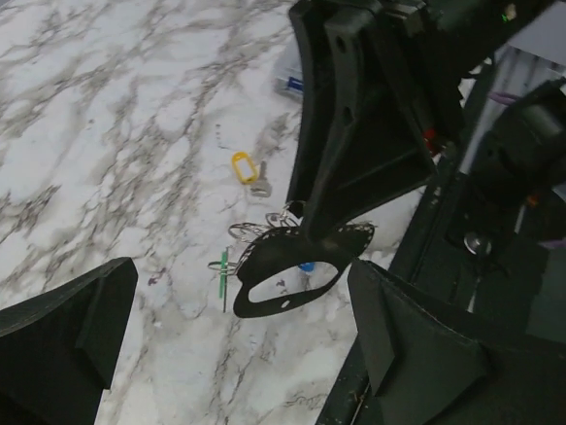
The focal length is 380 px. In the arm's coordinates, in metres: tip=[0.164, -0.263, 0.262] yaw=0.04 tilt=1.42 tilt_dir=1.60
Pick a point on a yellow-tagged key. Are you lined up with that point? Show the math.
Yellow-tagged key: pixel (243, 166)
Going straight down, the gripper lands at: (239, 376)
Error right in the picture ≈ 0.000 m
Error up in the picture ≈ 0.242 m
Picture right, in the arm's axes = (cos(yaw), sin(yaw)) = (cos(0.04), sin(0.04)) = (0.999, 0.040)
Picture up, in the arm's axes = (-sin(yaw), cos(yaw)) = (-0.040, 0.999)
Move = error right · picture right + error up · picture up = 0.000 · (0.999, 0.040) + 0.242 · (-0.040, 0.999) = (-0.010, 0.242) m
Goal = tip + move = (0.164, -0.263) + (-0.010, 0.242) = (0.154, -0.021) m
Distance to move = √((-0.010)² + 0.242²) = 0.242 m
Lined up (within 0.02 m)? 0.242 ≥ 0.02, so no
